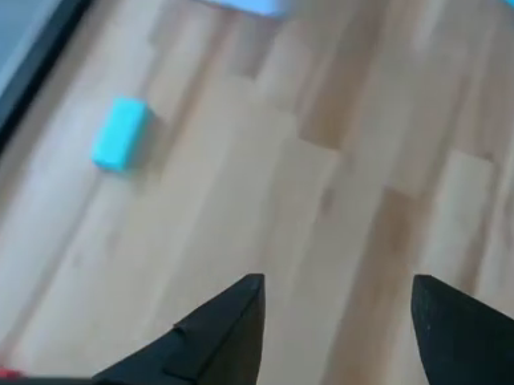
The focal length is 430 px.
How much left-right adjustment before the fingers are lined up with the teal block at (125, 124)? left: 6.4 in
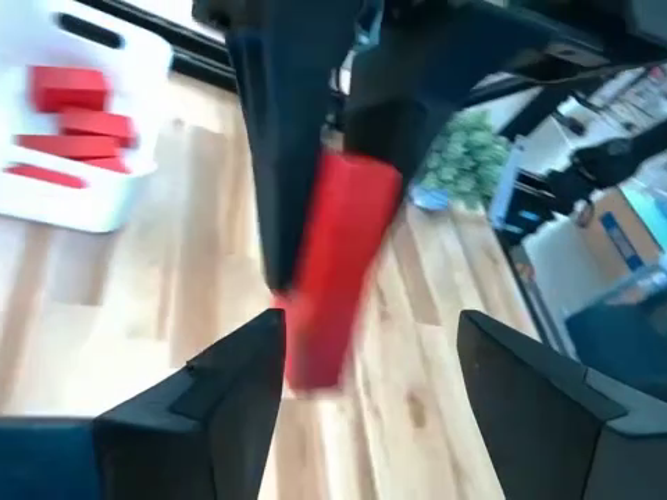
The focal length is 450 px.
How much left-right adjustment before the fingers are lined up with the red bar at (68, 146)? left: 9.7 in
